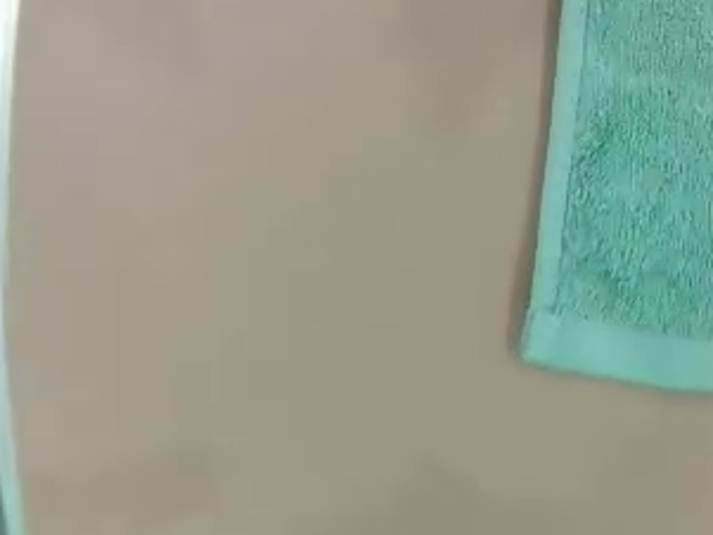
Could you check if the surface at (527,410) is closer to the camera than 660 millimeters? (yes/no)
yes
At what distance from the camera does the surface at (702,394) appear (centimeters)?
Roughly 26.6 centimeters.
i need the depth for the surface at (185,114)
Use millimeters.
Looks like 251 millimeters.
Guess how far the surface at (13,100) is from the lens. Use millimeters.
It's 250 millimeters away.
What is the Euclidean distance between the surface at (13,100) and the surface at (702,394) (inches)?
Close to 9.5 inches.
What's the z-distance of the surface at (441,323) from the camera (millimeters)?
About 262 millimeters from the camera.
